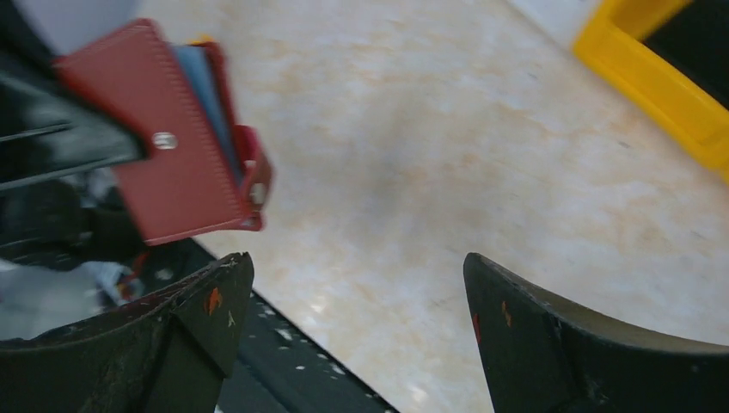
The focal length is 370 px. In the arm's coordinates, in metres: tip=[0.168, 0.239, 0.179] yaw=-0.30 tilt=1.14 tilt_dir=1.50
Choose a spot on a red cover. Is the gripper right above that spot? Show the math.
Red cover: pixel (186, 201)
Spot straight below the gripper: (450, 276)
Gap right in the image ≈ -0.101 m
Gap up in the image ≈ 0.034 m
Image right, in the arm's axes = (cos(yaw), sin(yaw)) = (cos(-0.30), sin(-0.30)) = (0.955, -0.296)
Image up, in the arm's axes = (-sin(yaw), cos(yaw)) = (0.296, 0.955)
Move = gap right × image right + gap up × image up = -0.101 × (0.955, -0.296) + 0.034 × (0.296, 0.955) = (-0.086, 0.062) m
Target = tip + move = (0.168, 0.239) + (-0.086, 0.062) = (0.082, 0.301) m
Distance to move = √((-0.086)² + 0.062²) = 0.106 m
Lined up (within 0.02 m)? 0.106 ≥ 0.02, so no
